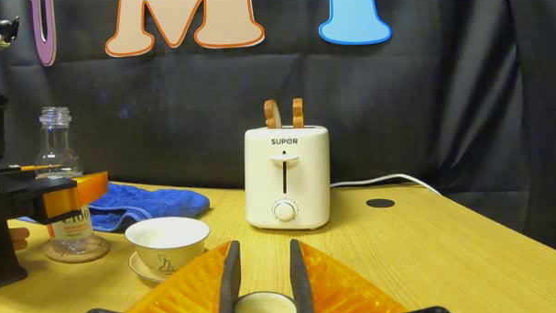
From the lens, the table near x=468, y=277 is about 236 millimeters away.
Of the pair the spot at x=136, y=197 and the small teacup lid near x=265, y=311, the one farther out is the spot at x=136, y=197.
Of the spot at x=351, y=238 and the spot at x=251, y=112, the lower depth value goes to the spot at x=351, y=238.
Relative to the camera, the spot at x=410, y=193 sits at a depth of 594 millimeters.
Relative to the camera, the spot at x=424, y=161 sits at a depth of 635 millimeters.
